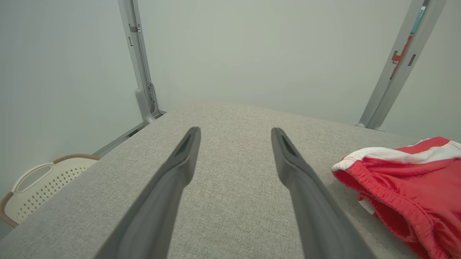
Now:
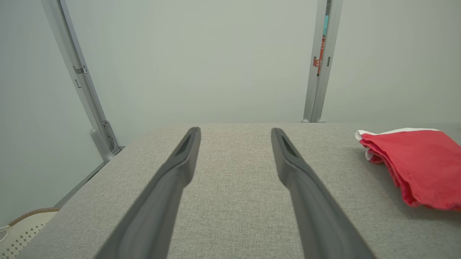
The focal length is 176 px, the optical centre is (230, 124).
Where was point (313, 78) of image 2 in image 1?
[387, 76]
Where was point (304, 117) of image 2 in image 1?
[361, 121]
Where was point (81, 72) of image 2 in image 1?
[135, 31]
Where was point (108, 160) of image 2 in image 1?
[147, 122]
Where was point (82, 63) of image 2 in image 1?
[137, 22]
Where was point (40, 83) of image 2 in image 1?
[95, 35]
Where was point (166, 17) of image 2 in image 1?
out of view
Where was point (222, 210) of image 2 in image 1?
[262, 216]
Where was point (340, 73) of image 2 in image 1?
[424, 77]
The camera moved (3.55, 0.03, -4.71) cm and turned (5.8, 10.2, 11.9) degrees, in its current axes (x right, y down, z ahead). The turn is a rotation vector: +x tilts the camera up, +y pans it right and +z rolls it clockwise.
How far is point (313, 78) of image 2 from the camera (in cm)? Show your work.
In image 1: (387, 76)
Lens distortion: too large to triangulate
Depth by eye ≈ 69.5 cm
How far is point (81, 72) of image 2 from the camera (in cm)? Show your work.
In image 1: (135, 31)
Lens distortion: too large to triangulate
Depth by eye ≈ 75.4 cm
